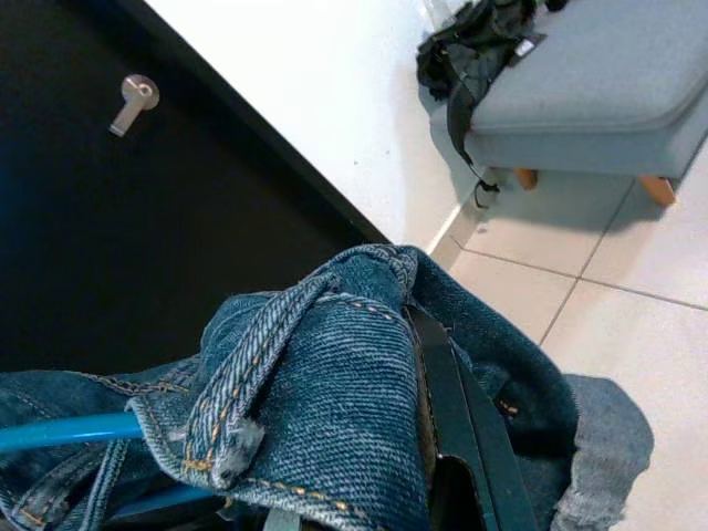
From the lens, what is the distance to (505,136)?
96.5cm

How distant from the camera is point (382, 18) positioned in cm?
99.6

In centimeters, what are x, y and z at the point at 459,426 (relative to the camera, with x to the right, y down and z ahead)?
(1.6, 2.6, 6.9)

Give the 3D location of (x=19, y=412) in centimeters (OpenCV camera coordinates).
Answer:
(-10.4, 4.8, 13.9)

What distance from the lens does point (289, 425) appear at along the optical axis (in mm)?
65

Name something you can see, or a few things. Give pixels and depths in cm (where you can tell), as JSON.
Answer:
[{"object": "metal knob", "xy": [133, 99], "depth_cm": 83.3}, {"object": "blue hanger bar", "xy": [65, 431]}]

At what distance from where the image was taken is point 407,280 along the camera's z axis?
10.1 cm

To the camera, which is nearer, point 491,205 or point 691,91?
point 691,91

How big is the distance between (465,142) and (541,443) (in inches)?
39.06

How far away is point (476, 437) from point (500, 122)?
0.965 meters

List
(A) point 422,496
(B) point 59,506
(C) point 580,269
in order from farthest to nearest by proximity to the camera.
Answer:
(C) point 580,269
(B) point 59,506
(A) point 422,496

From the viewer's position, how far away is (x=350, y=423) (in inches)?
2.46

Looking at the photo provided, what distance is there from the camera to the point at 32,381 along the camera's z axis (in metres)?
0.132

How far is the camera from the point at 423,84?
1.065 meters

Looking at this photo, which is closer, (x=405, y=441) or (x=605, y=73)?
(x=405, y=441)

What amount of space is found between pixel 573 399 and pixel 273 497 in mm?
83

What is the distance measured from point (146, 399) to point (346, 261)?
0.151 ft

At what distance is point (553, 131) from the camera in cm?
87.1
